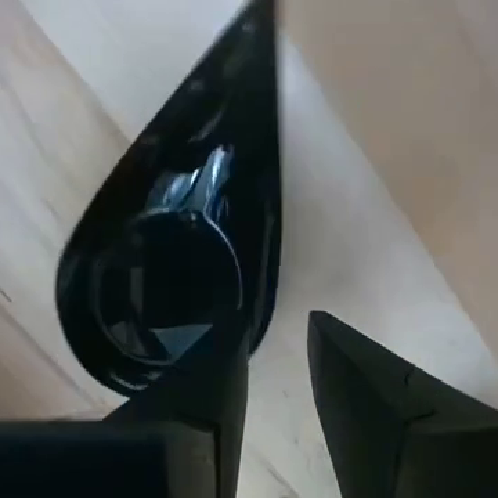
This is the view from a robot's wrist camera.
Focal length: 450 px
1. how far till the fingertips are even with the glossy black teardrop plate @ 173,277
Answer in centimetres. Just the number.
0.9
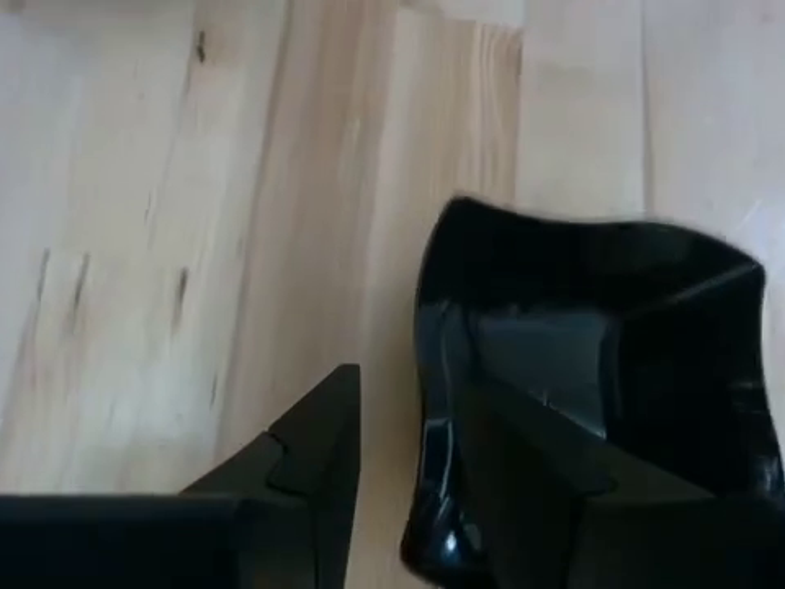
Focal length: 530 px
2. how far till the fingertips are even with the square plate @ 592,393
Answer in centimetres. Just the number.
2.9
